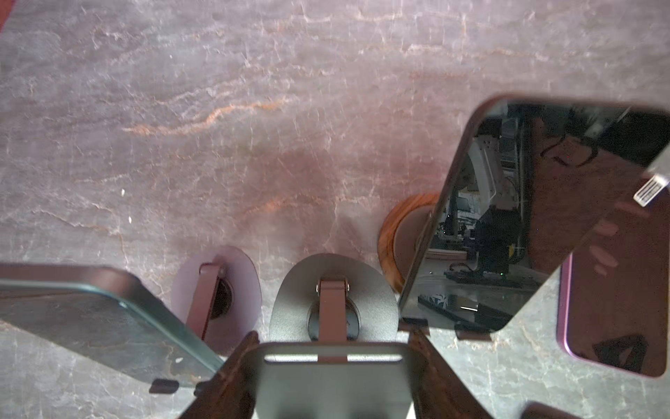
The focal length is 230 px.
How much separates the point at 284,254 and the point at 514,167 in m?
0.178

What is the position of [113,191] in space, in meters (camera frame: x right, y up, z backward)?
(-0.223, 0.015, -0.240)

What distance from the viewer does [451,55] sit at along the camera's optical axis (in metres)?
0.242

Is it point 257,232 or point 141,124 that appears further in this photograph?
point 141,124

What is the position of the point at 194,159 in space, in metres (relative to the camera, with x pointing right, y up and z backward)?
(-0.141, 0.046, -0.241)

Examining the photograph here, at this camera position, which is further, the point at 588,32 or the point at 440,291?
the point at 588,32

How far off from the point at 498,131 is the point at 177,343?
0.159m

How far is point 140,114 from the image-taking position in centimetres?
25.5

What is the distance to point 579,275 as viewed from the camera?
19.0 centimetres

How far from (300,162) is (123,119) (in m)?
0.203

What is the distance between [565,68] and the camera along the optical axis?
0.230 metres

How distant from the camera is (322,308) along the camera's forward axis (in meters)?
0.137

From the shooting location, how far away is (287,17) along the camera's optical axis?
10.43 inches

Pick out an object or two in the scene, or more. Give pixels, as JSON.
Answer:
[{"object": "grey metal stand", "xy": [333, 387]}]

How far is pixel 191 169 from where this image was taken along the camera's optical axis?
0.784 ft

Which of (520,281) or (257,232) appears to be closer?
(520,281)

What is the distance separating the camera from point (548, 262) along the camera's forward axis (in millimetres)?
125

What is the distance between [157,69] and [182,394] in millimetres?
309
